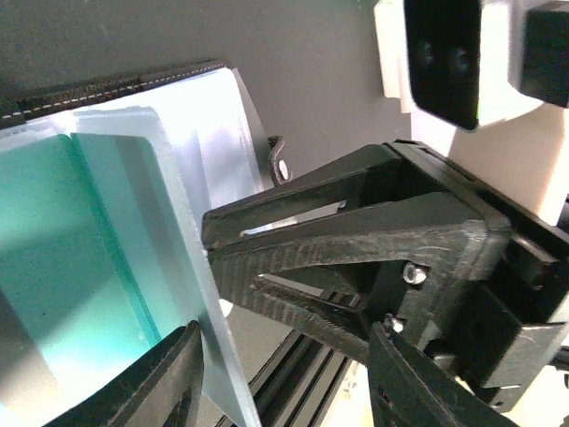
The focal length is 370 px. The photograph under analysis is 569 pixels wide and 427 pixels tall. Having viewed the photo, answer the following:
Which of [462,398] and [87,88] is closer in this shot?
[462,398]

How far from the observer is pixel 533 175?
113 millimetres

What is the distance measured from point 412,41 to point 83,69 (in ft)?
0.331

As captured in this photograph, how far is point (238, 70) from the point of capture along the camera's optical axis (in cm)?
18.3

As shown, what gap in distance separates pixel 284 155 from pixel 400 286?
0.131 metres

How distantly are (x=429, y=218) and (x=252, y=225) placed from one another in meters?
0.061

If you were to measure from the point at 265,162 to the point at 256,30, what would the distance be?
0.070 meters

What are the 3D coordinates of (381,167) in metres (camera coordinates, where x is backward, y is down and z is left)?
(-0.136, -0.017, -0.036)

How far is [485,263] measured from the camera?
105 millimetres

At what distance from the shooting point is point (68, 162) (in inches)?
4.22

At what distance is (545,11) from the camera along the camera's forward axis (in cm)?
8.5

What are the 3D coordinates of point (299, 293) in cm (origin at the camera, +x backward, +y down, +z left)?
(-12.5, 2.7, -0.5)

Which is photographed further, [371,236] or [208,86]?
[208,86]

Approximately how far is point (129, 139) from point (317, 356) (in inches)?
9.53

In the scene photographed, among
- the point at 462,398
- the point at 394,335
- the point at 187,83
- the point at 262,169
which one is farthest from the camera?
the point at 262,169

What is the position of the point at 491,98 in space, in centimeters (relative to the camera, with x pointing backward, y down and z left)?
(-9.7, -3.1, -5.5)

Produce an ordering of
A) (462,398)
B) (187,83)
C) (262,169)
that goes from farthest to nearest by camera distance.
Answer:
(262,169), (187,83), (462,398)

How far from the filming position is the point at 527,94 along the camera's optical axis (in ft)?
0.315

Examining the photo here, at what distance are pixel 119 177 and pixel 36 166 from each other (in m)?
0.031

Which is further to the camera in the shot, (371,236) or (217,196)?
(217,196)

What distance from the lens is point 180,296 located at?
0.092 meters

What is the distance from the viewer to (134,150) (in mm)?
75

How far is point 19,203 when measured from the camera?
0.096 m
